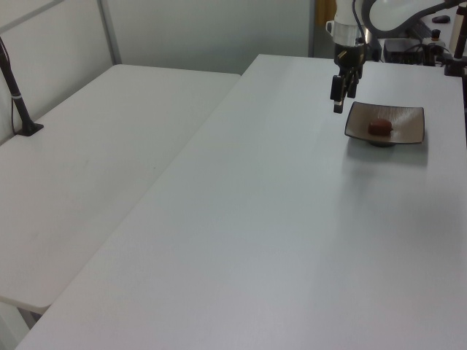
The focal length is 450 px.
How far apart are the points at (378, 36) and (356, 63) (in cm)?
13.6
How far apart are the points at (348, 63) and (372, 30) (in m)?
0.15
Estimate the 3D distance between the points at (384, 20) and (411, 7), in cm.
5.1
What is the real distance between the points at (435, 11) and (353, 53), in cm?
21.9
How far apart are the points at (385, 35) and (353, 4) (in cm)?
11.7
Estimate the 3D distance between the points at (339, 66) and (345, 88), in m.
0.06
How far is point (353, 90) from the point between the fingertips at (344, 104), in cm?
4.9
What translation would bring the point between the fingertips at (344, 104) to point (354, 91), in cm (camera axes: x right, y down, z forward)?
3.0, -3.6, 1.3
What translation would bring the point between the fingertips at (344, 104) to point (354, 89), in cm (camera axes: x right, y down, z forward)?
2.8, -4.2, 1.1
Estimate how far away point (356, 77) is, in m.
1.12
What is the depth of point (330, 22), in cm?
107.4
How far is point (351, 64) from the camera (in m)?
1.05
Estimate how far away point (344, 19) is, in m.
0.99
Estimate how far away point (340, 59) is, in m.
1.05
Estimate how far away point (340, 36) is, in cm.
101.8
